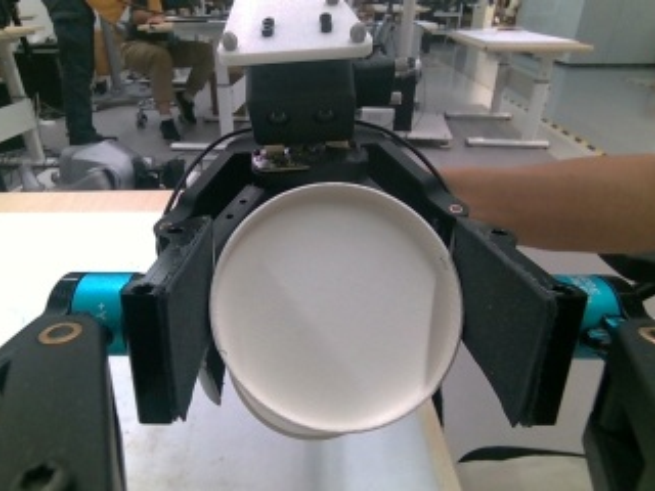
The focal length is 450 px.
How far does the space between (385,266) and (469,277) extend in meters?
0.020

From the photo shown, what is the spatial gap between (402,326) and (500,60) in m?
3.696

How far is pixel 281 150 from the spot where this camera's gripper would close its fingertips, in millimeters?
91

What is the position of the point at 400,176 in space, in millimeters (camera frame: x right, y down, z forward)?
(29, -27, 180)

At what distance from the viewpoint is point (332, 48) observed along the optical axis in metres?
0.150

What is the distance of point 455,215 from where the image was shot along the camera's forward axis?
0.528 ft

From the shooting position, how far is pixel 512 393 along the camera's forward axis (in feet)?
0.254

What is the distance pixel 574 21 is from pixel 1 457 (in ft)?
18.485

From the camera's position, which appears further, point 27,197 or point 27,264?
point 27,197

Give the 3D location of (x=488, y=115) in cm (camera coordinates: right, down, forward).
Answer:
(119.7, -97.5, 342.7)

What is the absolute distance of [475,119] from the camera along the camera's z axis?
138.75 inches

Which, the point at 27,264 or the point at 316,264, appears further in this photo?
the point at 27,264

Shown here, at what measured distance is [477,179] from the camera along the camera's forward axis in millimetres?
310

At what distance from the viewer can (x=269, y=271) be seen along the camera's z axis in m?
0.083

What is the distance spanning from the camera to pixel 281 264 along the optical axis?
84 mm

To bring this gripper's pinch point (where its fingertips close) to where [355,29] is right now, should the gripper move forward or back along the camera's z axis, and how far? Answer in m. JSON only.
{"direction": "forward", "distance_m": 0.038}

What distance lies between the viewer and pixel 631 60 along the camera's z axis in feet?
15.946

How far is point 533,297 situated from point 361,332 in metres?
0.029

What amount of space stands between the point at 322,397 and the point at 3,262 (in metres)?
0.473

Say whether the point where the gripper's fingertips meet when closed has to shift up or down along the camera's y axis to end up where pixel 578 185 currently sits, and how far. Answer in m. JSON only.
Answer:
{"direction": "up", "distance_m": 0.049}

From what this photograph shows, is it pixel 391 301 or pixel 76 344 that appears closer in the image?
pixel 76 344

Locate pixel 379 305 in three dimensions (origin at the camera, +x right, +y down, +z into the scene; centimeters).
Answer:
(1.0, 1.1, 8.5)

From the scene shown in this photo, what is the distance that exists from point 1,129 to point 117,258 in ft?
6.678

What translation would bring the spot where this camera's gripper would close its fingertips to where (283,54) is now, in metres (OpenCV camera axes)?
(-0.016, -0.073, 0.036)

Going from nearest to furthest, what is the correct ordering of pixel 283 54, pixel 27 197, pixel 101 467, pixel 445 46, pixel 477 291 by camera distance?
pixel 101 467, pixel 477 291, pixel 283 54, pixel 27 197, pixel 445 46

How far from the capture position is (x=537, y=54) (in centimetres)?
283.9

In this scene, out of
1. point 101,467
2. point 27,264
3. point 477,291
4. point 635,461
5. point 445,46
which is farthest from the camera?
point 445,46
